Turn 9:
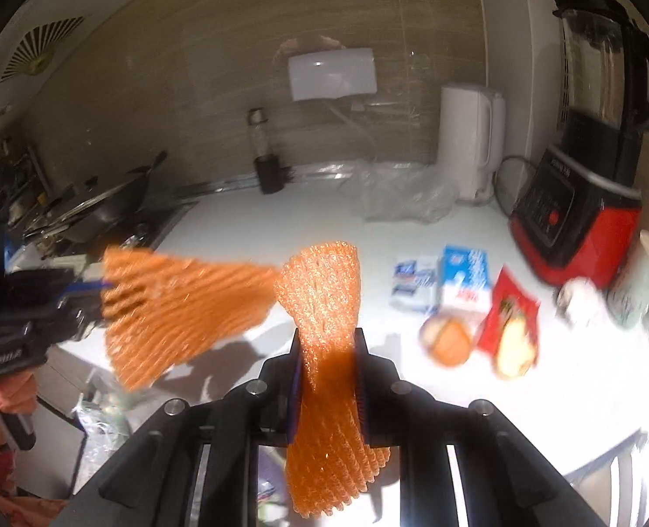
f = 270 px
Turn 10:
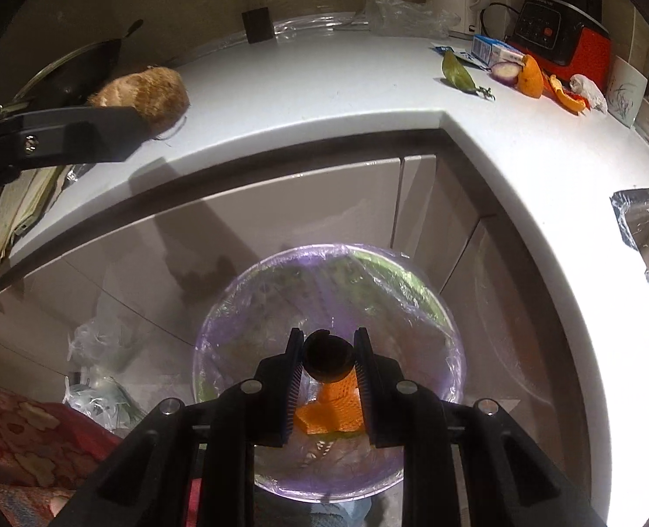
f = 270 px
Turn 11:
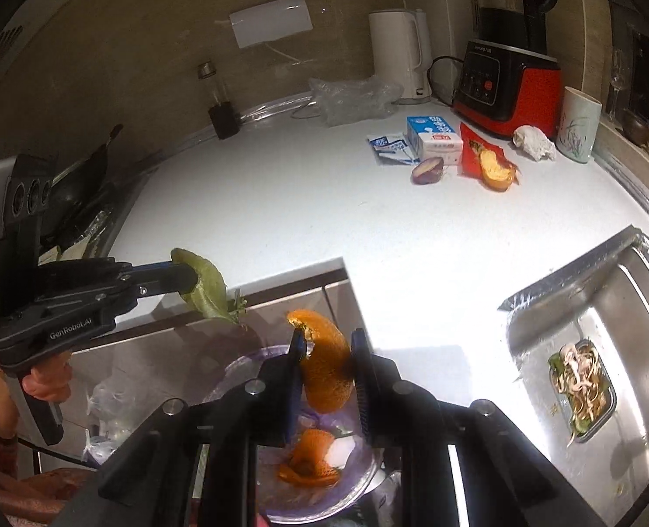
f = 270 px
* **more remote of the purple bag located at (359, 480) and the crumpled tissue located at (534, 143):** the crumpled tissue
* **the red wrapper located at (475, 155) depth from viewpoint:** 329 millimeters
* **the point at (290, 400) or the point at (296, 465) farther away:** the point at (296, 465)
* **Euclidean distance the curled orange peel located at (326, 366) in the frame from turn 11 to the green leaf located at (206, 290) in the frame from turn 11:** 113 millimeters
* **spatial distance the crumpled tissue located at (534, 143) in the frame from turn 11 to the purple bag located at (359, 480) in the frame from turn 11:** 570 millimeters
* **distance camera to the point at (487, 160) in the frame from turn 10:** 143 millimeters
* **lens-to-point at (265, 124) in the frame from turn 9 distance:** 575 millimeters
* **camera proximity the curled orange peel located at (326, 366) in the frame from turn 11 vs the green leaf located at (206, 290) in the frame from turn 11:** the curled orange peel
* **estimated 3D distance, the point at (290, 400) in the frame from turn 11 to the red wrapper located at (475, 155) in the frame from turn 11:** 399 millimeters
